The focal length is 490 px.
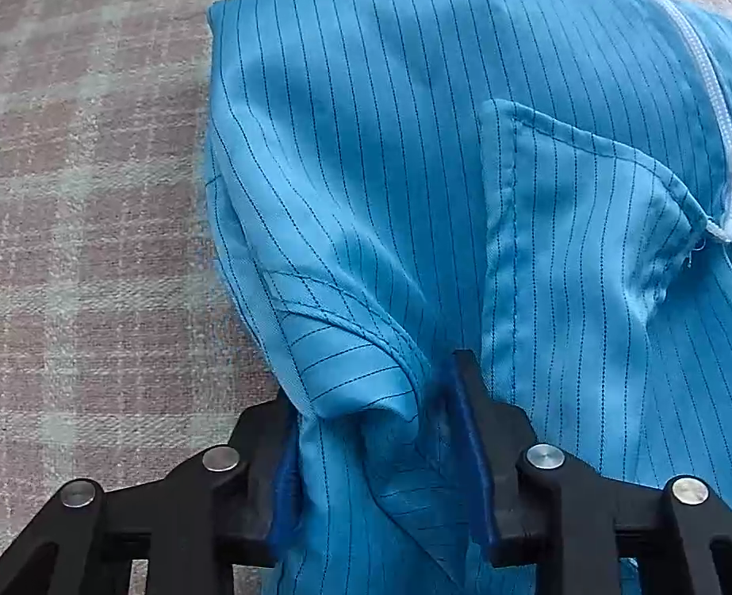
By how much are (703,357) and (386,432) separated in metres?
0.10

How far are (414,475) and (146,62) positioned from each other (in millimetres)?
157

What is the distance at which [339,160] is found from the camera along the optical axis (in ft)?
0.36

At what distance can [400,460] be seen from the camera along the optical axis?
0.341 ft

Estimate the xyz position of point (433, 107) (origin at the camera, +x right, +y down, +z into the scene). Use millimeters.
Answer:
(16, -46, 112)

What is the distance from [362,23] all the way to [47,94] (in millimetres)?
121

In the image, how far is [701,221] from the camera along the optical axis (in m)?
0.11

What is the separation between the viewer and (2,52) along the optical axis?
143 millimetres

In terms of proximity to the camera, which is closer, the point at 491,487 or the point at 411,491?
the point at 491,487

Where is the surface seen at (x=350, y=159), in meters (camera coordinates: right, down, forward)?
(-0.004, -0.032, 0.110)

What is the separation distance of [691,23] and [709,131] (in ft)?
0.13

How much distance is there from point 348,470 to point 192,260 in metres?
0.07

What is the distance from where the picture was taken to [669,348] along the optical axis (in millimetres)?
123

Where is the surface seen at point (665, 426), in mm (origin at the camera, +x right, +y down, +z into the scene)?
(85, 40, 117)

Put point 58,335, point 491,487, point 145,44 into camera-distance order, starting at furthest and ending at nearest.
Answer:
point 145,44 > point 58,335 > point 491,487

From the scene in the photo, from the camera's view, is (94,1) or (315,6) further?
(94,1)

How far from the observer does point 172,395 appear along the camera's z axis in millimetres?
123

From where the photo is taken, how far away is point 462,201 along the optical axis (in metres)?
0.11

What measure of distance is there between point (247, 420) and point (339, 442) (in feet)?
0.06

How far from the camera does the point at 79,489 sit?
0.230 ft

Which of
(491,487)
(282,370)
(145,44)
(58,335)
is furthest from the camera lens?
(145,44)

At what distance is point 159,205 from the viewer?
0.443 feet

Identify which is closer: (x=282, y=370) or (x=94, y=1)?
(x=282, y=370)
